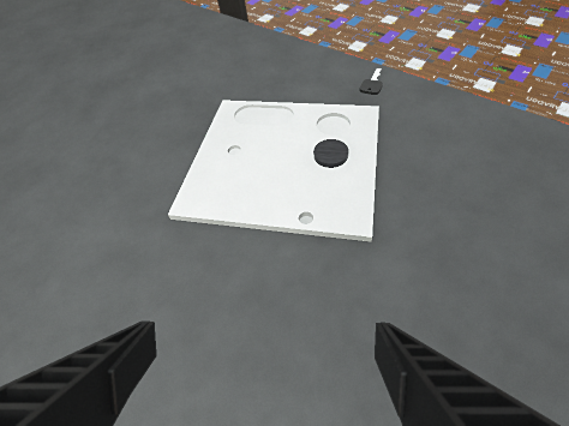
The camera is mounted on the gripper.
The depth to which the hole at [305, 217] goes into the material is 0.7 cm.
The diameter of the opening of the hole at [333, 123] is 3.9 cm.
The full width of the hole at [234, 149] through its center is 1.5 cm.
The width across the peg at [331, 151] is 3.7 cm.
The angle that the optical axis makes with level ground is 54°.
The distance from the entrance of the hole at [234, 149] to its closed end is 0.5 cm.
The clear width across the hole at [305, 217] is 1.4 cm.
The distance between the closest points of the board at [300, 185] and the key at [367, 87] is 3.3 cm.
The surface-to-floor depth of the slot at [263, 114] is 0.4 cm.
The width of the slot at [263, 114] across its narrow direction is 3.7 cm.
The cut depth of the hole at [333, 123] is 0.5 cm.
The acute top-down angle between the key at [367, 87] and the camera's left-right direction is 65°.
